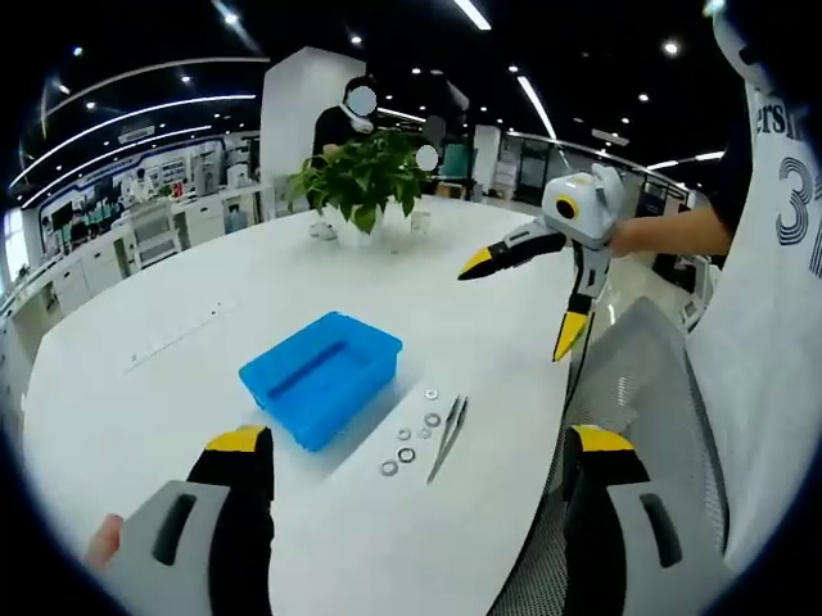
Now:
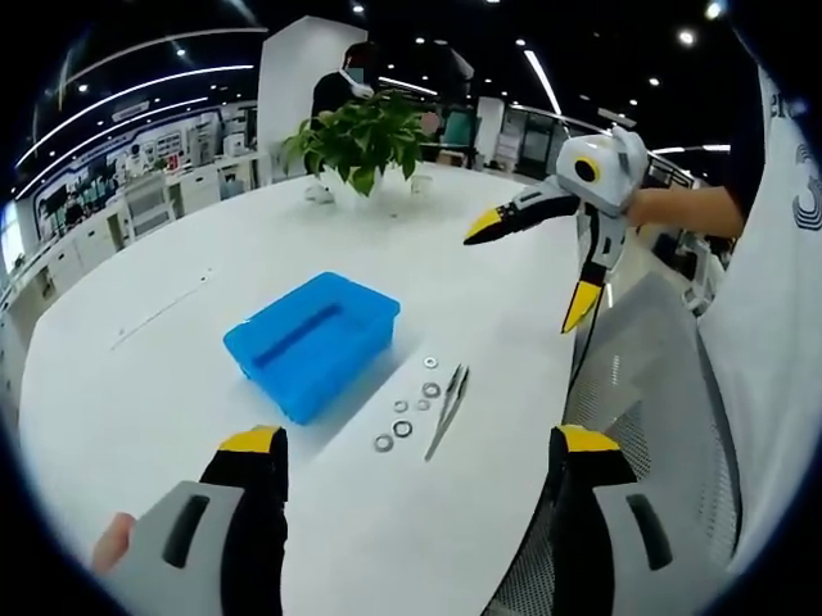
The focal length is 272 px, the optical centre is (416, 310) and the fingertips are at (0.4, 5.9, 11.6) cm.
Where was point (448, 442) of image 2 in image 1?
[448, 467]
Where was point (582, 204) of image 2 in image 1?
[568, 239]
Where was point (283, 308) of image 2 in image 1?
[294, 345]
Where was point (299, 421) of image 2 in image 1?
[311, 449]
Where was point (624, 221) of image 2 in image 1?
[607, 252]
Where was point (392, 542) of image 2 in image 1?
[396, 557]
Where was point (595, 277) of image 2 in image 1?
[581, 307]
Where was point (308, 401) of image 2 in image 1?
[319, 430]
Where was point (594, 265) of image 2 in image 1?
[579, 295]
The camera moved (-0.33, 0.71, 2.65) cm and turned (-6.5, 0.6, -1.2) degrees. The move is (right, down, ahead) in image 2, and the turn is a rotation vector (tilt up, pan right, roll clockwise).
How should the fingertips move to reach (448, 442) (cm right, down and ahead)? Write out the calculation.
Same point in image 1: (448, 467)
Lens distortion: too large to triangulate
Depth by eye ≈ 23.3 cm
Right of the camera ≈ 2.9 cm
Down from the camera ≈ 12.5 cm
From the fingertips = (right, down, depth) - fingertips = (2.9, 12.5, 23.3) - (0.4, 5.9, 11.6) = (2.5, 6.6, 11.7) cm
Would closing now pinch that exact spot? no
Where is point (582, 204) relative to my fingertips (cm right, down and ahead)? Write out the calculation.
Same point in image 1: (568, 239)
Lens distortion: too large to triangulate
Depth by eye ≈ 23.1 cm
Right of the camera ≈ 17.3 cm
Down from the camera ≈ -11.1 cm
From the fingertips = (right, down, depth) - fingertips = (17.3, -11.1, 23.1) - (0.4, 5.9, 11.6) = (16.9, -17.0, 11.5) cm
Would closing now pinch that exact spot? no
